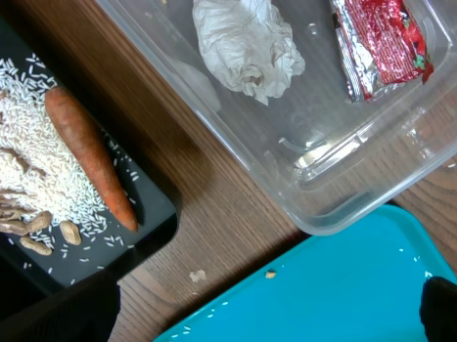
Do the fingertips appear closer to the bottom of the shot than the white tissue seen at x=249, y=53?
Yes.
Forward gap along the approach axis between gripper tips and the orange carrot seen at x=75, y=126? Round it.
16 centimeters.
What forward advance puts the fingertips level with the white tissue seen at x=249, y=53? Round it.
15 centimeters.
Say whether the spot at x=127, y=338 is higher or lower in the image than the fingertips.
In the image, the spot at x=127, y=338 appears lower than the fingertips.
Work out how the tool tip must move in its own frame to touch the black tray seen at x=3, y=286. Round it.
It's 24 centimeters to the left, 14 centimeters down and 14 centimeters forward.
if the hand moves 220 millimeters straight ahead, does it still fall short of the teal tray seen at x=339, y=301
No.
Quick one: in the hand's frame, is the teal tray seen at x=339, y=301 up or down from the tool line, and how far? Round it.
For the arm to point straight at the teal tray seen at x=339, y=301, its up/down shift in gripper coordinates is 17 centimeters down.
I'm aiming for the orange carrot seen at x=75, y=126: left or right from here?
Left.
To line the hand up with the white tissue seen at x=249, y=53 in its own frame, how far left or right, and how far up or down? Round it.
1 centimeter to the left / 5 centimeters up.
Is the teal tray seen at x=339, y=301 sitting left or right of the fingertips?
Right.
